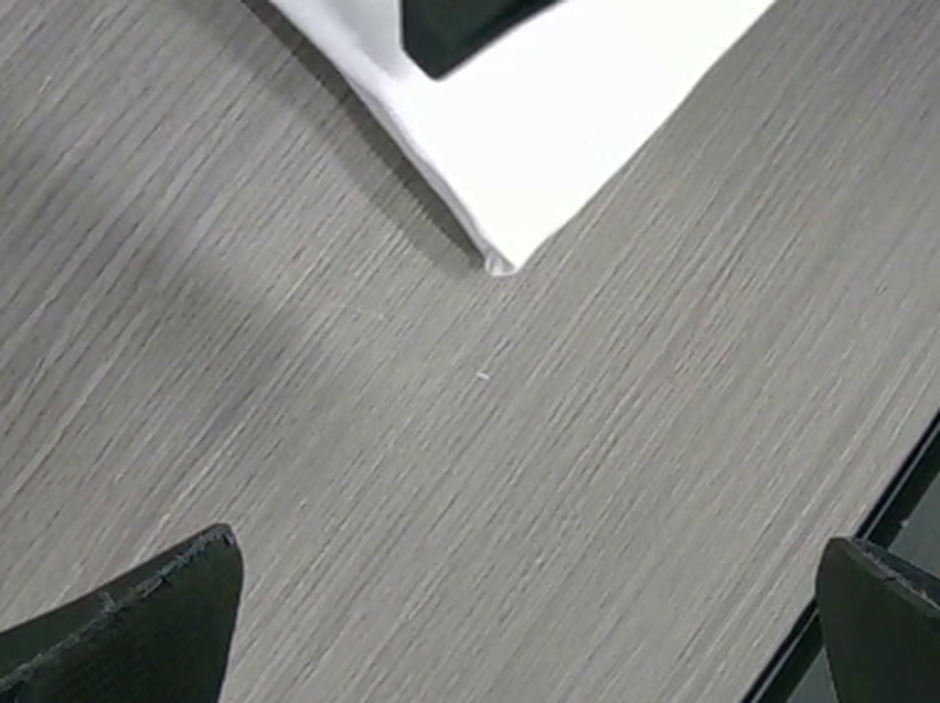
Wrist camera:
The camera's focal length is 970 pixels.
Give the distance from the end effector fingertips to the cloth seen at (525, 129). Report lengths in m. -> 0.162 m
